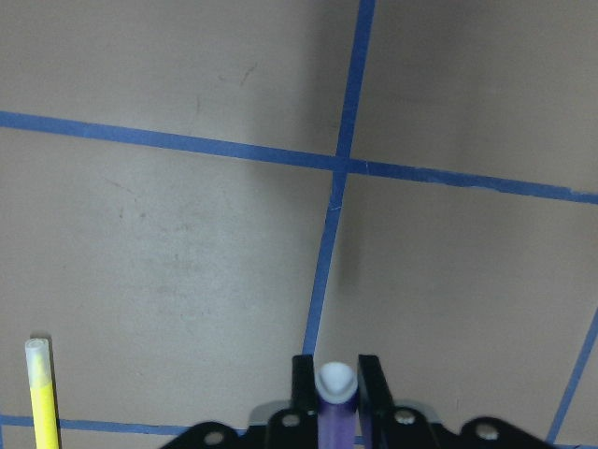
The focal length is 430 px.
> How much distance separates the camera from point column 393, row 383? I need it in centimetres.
37 centimetres
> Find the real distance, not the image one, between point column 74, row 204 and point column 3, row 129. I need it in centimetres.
6 centimetres
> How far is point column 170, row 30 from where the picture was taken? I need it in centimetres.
27 centimetres
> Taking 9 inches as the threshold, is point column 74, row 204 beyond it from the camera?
yes
